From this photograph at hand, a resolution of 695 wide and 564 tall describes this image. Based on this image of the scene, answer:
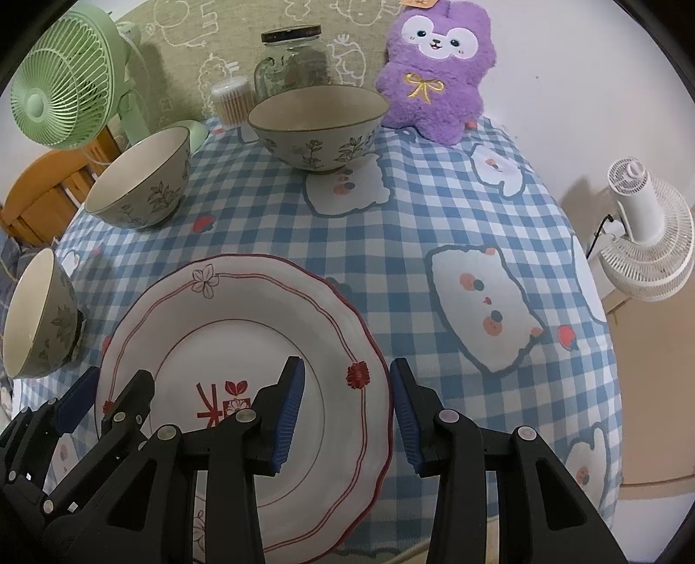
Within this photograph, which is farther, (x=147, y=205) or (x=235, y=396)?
(x=147, y=205)

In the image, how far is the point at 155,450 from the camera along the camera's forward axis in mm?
54

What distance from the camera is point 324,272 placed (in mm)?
185

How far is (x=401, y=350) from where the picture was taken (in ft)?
0.519

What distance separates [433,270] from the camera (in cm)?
18.5

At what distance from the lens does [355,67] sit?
28.1 centimetres

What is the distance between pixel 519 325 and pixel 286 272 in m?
0.163

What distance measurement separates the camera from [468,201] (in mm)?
221

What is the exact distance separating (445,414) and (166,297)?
0.166m

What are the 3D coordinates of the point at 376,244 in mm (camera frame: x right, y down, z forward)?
(23, -39, 195)

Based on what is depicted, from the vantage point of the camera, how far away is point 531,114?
0.296 meters

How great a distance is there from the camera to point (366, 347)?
127mm

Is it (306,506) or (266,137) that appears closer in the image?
(306,506)

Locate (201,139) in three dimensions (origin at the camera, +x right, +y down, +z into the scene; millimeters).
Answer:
(-204, -224, 290)

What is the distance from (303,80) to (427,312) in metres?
0.289

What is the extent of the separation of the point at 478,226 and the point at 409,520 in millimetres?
226

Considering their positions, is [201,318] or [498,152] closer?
[201,318]
